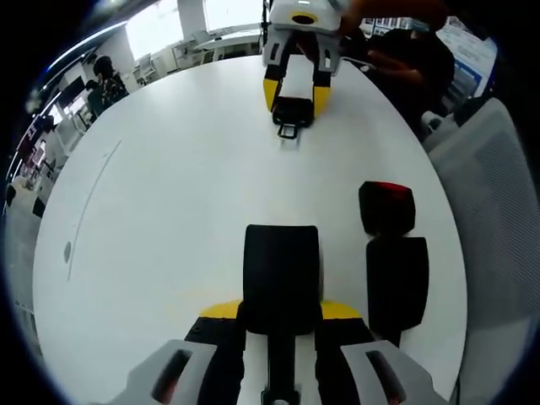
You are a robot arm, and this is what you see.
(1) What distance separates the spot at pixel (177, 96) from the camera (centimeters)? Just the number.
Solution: 29.5
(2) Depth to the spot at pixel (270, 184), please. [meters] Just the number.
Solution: 0.173
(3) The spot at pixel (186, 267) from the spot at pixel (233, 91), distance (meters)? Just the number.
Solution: 0.313
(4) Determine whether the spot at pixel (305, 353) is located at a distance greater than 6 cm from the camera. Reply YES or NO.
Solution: YES.
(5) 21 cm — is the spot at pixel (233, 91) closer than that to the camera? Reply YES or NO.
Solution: NO.
